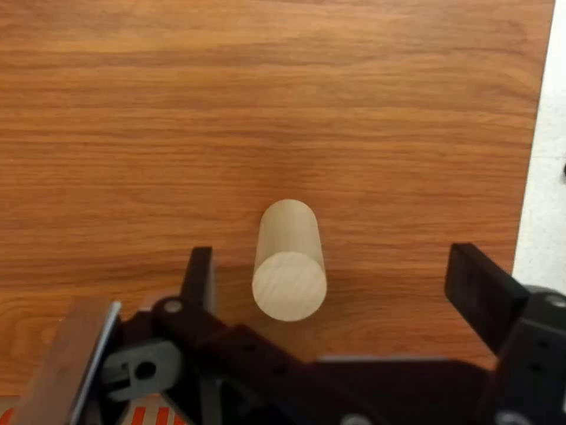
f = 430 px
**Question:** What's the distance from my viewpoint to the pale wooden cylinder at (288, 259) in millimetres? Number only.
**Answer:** 167

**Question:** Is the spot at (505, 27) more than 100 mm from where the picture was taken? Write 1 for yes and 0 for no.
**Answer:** 1

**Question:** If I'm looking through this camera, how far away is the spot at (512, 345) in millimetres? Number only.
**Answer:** 92

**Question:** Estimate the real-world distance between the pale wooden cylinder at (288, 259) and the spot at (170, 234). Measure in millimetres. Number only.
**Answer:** 98

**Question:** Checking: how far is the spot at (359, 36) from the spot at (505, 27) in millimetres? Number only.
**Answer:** 73

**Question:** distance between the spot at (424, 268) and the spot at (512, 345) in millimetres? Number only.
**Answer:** 164

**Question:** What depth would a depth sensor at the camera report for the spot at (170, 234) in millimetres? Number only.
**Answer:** 239

